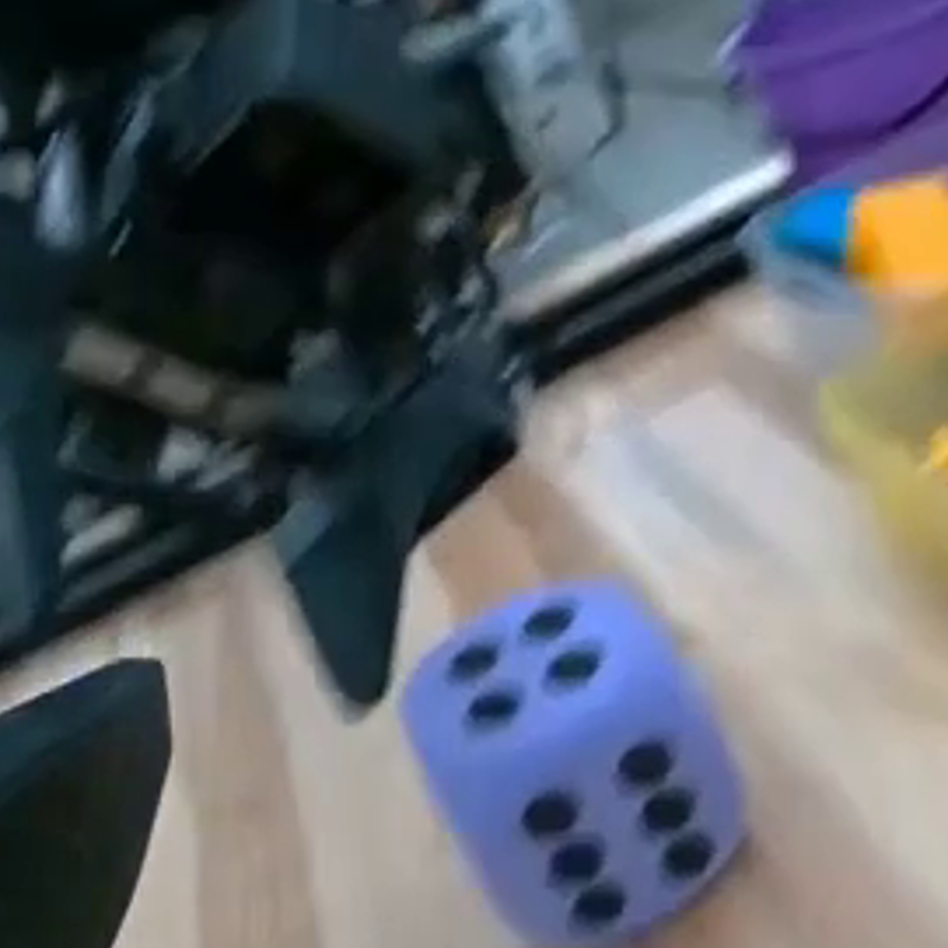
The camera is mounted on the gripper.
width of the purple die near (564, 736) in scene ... 76 mm
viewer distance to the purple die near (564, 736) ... 302 mm
